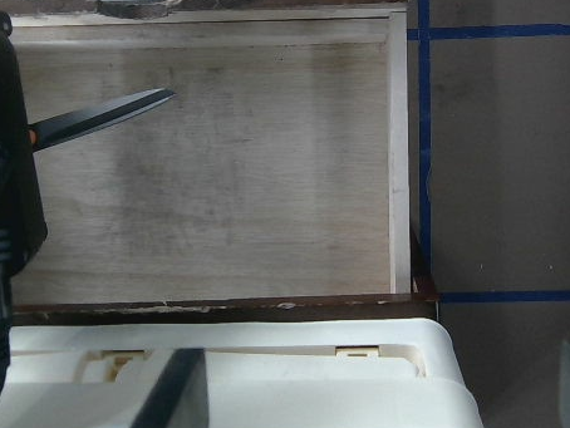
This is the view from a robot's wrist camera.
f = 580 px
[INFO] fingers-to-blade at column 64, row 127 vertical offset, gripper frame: up 5.4 centimetres
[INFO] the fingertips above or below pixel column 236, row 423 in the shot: above
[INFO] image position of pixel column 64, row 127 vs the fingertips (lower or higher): higher
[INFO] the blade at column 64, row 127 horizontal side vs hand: left
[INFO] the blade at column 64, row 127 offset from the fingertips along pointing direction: 11.9 centimetres
